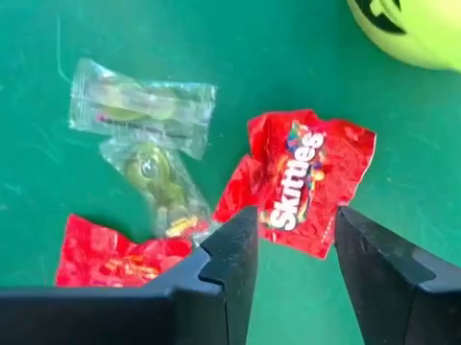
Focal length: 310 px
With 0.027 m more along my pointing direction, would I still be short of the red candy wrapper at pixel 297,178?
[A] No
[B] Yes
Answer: B
